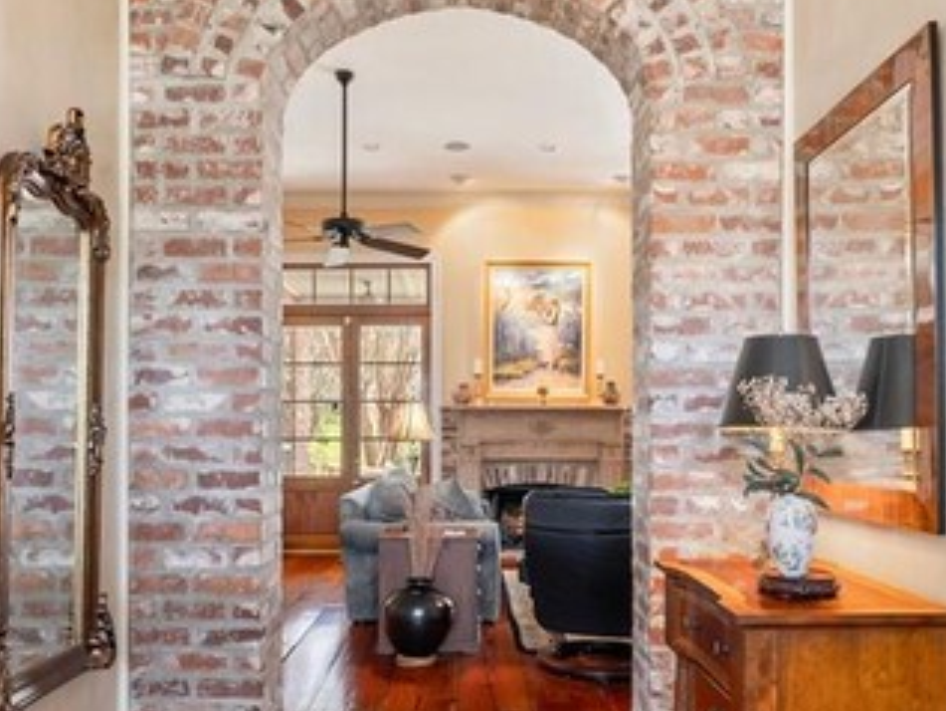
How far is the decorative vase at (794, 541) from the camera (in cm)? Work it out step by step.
Edges: (792, 493), (790, 579)
Actual span: about 21.1 cm
Span in the image = sqrt((792 - 790)^2 + (579 - 493)^2) = 86 px
Focal length: about 920 px
Depth = focal length * actual span / span in the image = 920 * 21.1 / 86 = 225.7 cm
